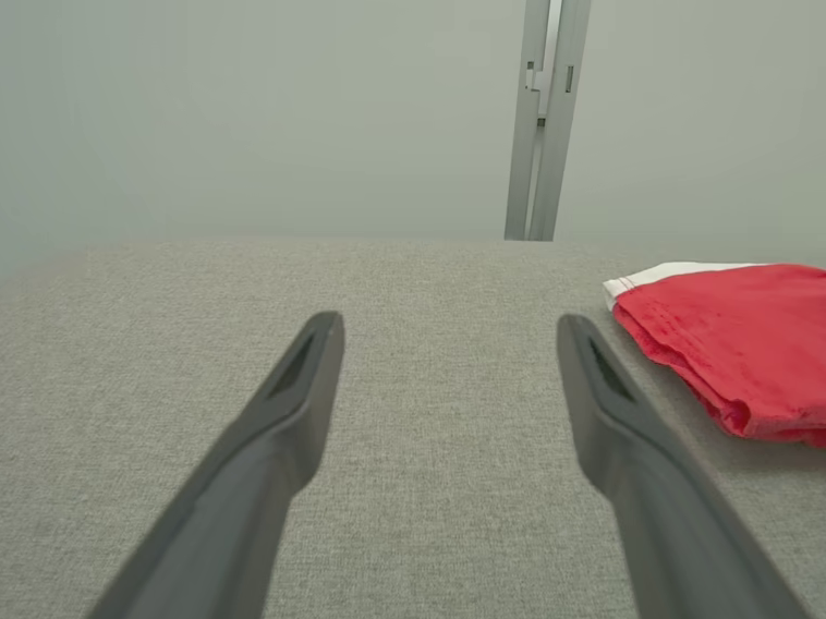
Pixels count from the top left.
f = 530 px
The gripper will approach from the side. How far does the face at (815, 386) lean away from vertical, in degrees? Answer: 83 degrees
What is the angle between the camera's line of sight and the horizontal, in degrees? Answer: 35 degrees
